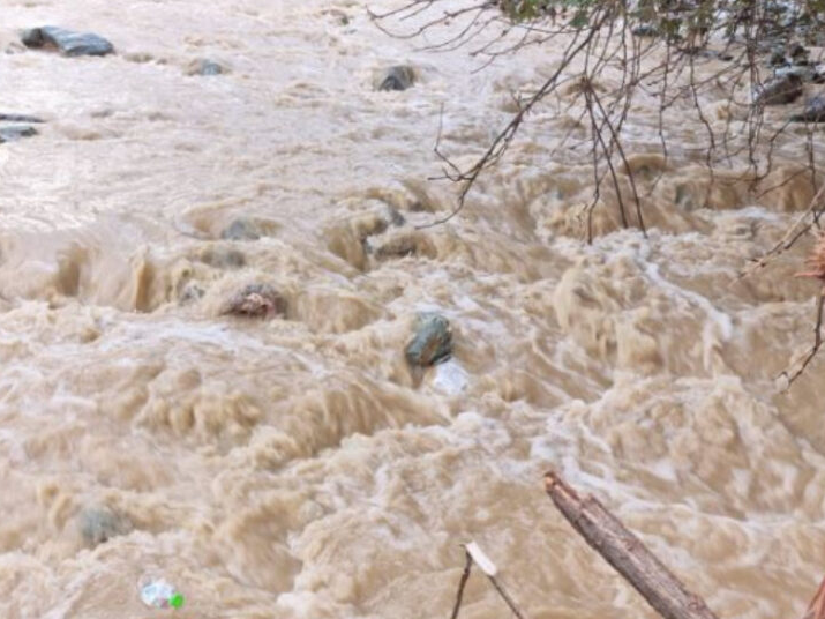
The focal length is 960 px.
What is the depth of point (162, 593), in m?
2.99
